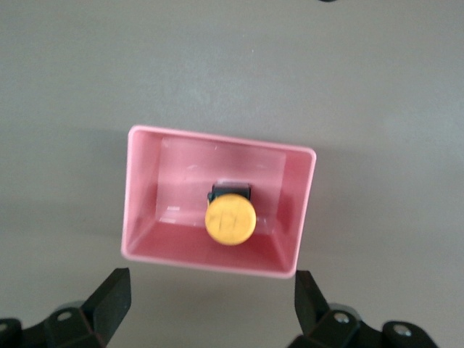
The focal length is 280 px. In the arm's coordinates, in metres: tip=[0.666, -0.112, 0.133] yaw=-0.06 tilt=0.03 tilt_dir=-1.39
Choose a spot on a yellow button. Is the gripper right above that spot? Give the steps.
Yellow button: pixel (230, 215)
Where the gripper would land: (218, 243)
Error right in the image ≈ 0.010 m
Error up in the image ≈ 0.023 m
Image right, in the arm's axes = (cos(yaw), sin(yaw)) = (cos(-0.06), sin(-0.06)) = (0.998, -0.060)
Image up, in the arm's axes = (-sin(yaw), cos(yaw)) = (0.060, 0.998)
Move = error right × image right + error up × image up = 0.010 × (0.998, -0.060) + 0.023 × (0.060, 0.998) = (0.011, 0.022) m
Goal = tip + move = (0.666, -0.112) + (0.011, 0.022) = (0.677, -0.090) m
Length of the move = √(0.011² + 0.022²) = 0.025 m
Lined up (within 0.02 m)? 0.025 ≥ 0.02, so no
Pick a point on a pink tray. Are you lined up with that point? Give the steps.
Pink tray: pixel (175, 166)
Where the gripper would land: (218, 243)
Error right in the image ≈ -0.046 m
Error up in the image ≈ 0.051 m
Image right, in the arm's axes = (cos(yaw), sin(yaw)) = (cos(-0.06), sin(-0.06)) = (0.998, -0.060)
Image up, in the arm's axes = (-sin(yaw), cos(yaw)) = (0.060, 0.998)
Move = error right × image right + error up × image up = -0.046 × (0.998, -0.060) + 0.051 × (0.060, 0.998) = (-0.043, 0.054) m
Goal = tip + move = (0.666, -0.112) + (-0.043, 0.054) = (0.623, -0.058) m
Length of the move = √((-0.043)² + 0.054²) = 0.069 m
Lined up (within 0.02 m)? 0.069 ≥ 0.02, so no
